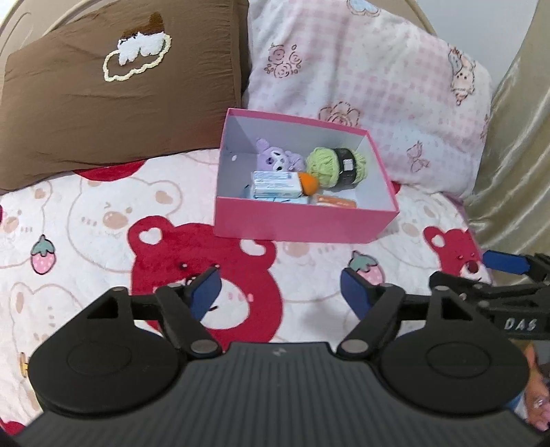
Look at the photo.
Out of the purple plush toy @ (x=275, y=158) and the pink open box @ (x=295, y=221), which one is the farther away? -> The purple plush toy
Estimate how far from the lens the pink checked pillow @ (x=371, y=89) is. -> 18.3 inches
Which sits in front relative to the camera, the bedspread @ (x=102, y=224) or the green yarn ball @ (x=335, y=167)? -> The bedspread
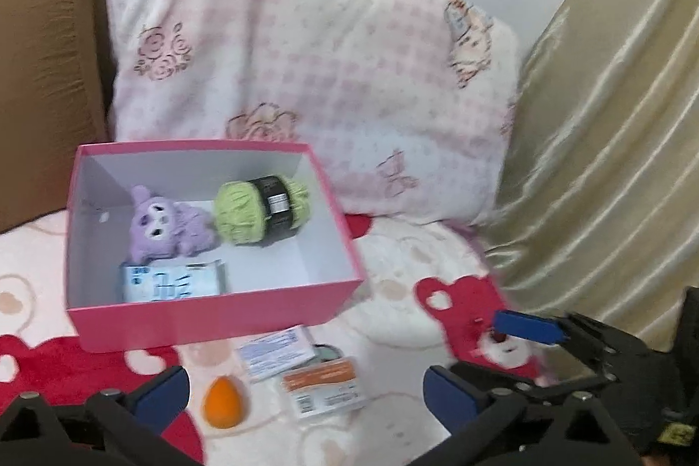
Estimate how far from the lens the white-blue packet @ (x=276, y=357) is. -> 15.8 inches
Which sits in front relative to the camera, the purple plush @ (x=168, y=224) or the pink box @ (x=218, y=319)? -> The pink box
